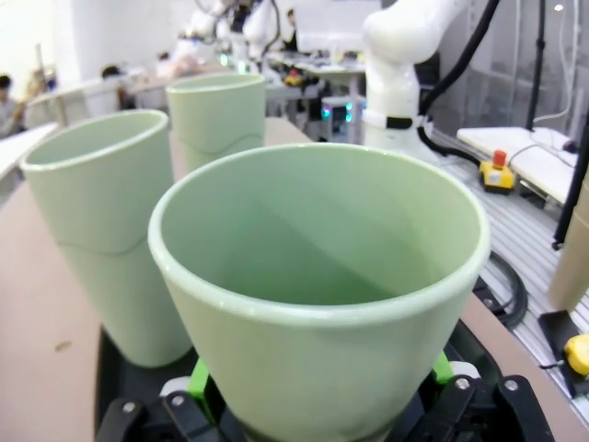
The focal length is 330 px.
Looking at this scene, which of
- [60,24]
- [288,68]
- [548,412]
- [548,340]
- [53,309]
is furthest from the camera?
[60,24]

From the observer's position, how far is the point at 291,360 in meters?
0.063

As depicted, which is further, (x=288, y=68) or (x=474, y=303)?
(x=288, y=68)

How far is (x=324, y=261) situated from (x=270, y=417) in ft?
0.219

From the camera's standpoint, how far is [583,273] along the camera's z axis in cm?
35.5

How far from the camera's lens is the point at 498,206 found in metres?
0.675

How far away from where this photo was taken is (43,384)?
18.6cm

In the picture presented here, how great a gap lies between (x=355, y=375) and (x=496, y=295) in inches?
19.39

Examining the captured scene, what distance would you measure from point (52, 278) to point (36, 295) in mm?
28

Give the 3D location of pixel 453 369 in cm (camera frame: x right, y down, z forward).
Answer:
(5.7, 5.1, 10.3)

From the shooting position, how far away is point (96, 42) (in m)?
2.969

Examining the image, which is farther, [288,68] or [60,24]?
[60,24]

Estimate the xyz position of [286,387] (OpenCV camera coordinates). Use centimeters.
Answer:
(-0.2, 3.6, 7.0)

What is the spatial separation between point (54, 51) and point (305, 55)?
8.141 feet

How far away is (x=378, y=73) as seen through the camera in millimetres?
604

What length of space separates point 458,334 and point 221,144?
9.19 inches

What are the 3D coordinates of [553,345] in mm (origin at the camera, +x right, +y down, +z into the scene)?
(360, 166, 346)

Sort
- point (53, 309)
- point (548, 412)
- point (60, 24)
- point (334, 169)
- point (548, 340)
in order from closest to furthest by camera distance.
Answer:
1. point (334, 169)
2. point (548, 412)
3. point (53, 309)
4. point (548, 340)
5. point (60, 24)

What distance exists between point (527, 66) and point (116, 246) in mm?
3055

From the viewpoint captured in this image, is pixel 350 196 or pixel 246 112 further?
pixel 246 112

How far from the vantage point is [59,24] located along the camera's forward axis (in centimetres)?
225.3

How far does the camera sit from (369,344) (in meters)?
0.060

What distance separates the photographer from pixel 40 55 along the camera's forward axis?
2.422 metres
